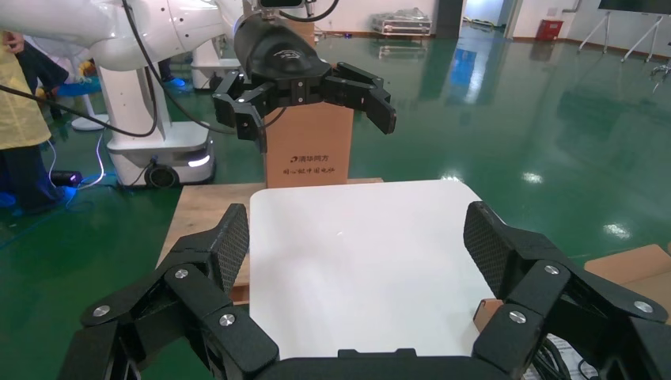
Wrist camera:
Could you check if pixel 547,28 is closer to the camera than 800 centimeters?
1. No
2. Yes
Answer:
2. Yes
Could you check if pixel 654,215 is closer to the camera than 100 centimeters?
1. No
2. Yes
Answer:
1. No
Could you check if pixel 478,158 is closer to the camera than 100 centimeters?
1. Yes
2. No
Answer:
2. No
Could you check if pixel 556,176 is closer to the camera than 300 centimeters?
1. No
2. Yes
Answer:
2. Yes
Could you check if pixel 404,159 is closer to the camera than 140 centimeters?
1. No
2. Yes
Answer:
1. No
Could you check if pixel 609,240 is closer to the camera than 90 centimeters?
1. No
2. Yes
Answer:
1. No
